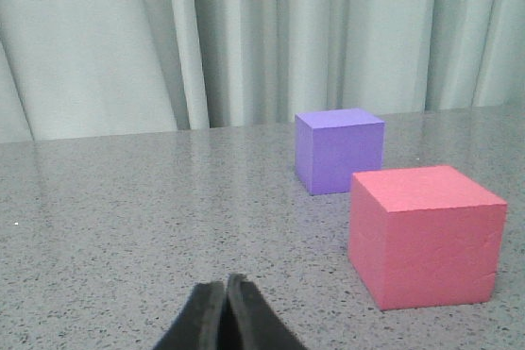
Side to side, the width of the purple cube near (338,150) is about 8.0 cm.
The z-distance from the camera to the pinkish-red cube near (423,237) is 23.4 cm.
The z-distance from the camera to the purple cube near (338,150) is 38.7 cm.
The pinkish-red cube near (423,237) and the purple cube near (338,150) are 16.6 cm apart.
